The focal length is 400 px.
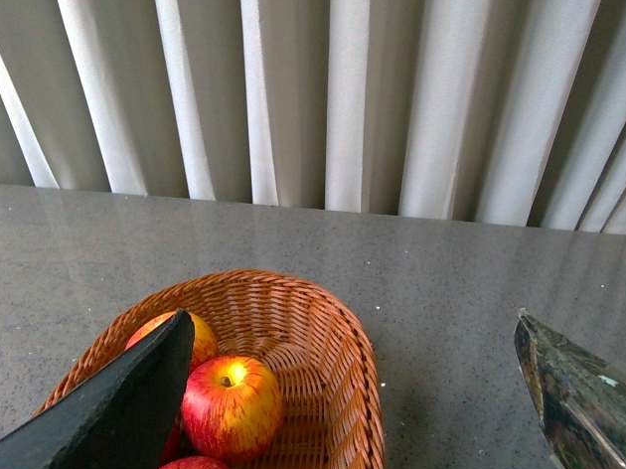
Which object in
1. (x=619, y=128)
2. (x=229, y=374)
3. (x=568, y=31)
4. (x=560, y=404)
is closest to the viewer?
(x=560, y=404)

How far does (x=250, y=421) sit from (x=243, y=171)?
0.520m

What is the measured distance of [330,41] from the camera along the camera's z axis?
54.9cm

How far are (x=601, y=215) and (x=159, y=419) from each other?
2.410 feet

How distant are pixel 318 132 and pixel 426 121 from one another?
17.2cm

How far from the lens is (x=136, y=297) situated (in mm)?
484

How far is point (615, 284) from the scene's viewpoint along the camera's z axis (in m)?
0.518

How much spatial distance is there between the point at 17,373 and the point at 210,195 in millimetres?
396

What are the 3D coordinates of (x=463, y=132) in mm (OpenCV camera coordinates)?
(221, -149, 581)

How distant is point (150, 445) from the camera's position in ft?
0.262

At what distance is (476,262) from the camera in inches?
21.94

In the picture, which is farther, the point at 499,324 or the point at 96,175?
the point at 96,175

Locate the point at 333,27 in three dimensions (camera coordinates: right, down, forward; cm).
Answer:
(2.7, -27.7, 53.1)

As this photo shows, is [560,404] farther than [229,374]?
No

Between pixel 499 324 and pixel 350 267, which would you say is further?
pixel 350 267

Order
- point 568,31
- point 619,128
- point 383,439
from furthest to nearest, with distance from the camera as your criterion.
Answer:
point 619,128
point 568,31
point 383,439

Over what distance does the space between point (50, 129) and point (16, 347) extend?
1.405 feet

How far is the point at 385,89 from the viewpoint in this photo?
23.07 inches

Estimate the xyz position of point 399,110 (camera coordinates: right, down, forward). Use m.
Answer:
(0.135, -0.191, 0.614)

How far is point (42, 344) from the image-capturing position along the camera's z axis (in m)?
0.415

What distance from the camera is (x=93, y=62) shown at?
0.589 meters

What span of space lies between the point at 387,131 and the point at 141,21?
0.407 metres

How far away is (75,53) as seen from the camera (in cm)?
59.2
